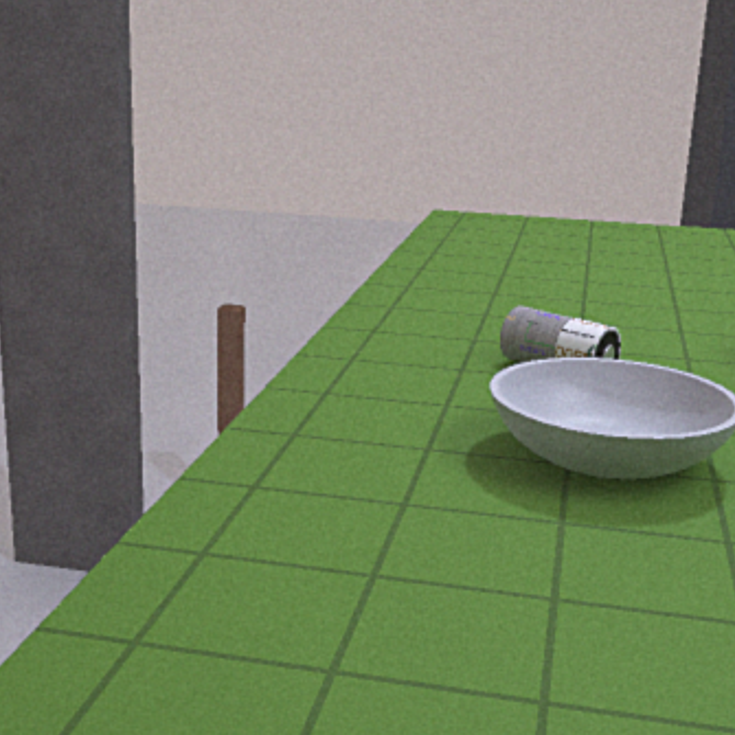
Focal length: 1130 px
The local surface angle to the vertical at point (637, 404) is 44°.
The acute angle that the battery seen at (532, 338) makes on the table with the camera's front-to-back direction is 49°.
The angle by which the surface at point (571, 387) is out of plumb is 34°.
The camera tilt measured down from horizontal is 17°.
